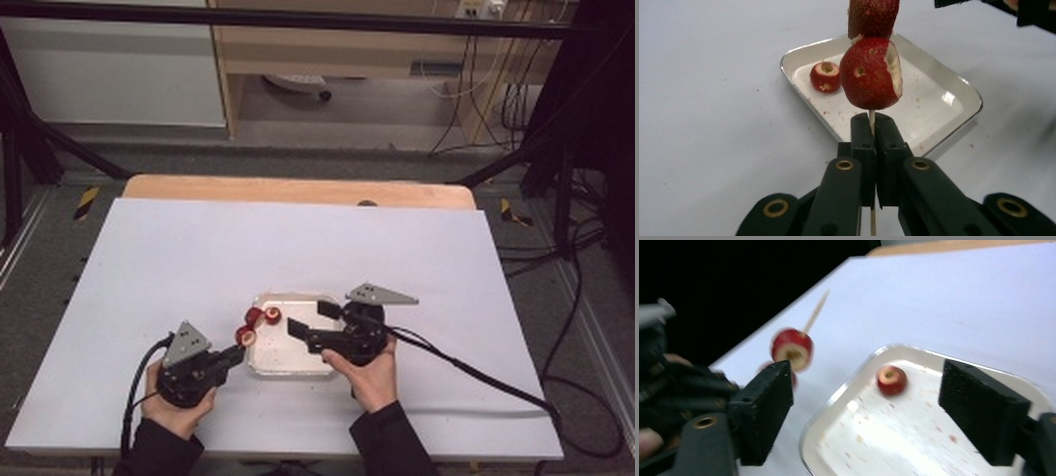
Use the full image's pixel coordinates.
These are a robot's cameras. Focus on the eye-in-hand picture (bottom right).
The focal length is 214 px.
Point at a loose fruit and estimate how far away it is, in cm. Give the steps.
Position in the image: (892, 379)
Opposite edges: (890, 365), (893, 395)
Apparent span = √((893 − 890)² + (395 − 365)²) = 30 px
Real span ≈ 3.0 cm
Distance = focal length × real span ÷ apparent span = 214 × 3.0 ÷ 30 = 21.4 cm
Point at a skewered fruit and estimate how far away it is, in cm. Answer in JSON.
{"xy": [791, 347], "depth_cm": 14.8}
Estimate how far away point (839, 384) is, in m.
0.252
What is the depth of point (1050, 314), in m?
0.200
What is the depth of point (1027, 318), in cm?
20.8
